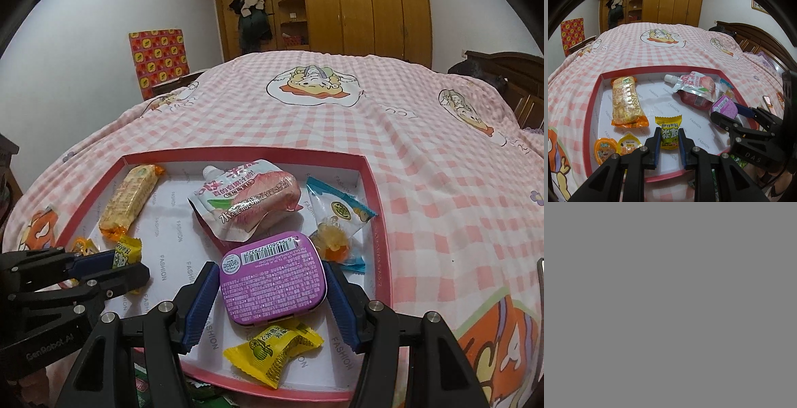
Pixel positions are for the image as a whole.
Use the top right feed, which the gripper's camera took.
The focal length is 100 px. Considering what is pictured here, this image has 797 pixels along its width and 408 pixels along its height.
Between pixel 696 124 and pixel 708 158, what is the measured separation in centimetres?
8.4

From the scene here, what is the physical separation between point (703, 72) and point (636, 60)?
196 mm

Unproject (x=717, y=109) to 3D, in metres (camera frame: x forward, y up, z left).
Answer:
(0.145, -0.005, -0.081)

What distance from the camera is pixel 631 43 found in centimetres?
38.5

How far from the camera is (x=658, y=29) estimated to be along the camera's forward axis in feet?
1.790

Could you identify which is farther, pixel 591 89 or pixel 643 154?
pixel 591 89

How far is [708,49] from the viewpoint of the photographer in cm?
49.0

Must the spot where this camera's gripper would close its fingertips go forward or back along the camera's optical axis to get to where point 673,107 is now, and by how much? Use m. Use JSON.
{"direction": "forward", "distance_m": 0.027}

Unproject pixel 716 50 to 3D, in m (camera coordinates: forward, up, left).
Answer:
(0.528, 0.395, -0.340)

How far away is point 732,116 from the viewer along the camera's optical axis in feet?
0.462

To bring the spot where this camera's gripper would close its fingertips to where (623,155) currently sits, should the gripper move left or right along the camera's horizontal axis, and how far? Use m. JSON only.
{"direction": "left", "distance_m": 0.039}

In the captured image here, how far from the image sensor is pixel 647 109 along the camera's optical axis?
14.8 cm

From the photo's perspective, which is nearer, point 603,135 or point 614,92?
point 603,135

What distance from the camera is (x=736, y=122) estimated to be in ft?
0.332

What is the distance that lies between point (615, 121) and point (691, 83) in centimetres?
12.9

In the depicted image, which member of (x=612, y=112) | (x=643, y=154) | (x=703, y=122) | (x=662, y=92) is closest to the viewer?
(x=643, y=154)

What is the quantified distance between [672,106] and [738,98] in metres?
0.153

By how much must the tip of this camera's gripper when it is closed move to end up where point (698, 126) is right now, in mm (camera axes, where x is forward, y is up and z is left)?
(12, 3, -48)

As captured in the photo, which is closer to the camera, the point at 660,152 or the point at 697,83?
the point at 660,152

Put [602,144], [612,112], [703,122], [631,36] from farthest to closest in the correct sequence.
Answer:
[631,36] > [703,122] > [612,112] > [602,144]

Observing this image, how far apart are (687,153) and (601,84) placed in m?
0.181

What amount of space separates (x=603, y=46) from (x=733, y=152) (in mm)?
637

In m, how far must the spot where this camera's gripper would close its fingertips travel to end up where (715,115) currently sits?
0.075

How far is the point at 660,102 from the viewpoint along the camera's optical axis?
0.159m

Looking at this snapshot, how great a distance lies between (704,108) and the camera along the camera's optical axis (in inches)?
6.21

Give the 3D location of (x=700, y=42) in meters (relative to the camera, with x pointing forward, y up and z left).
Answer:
(0.549, 0.465, -0.234)

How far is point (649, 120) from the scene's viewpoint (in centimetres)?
13.7
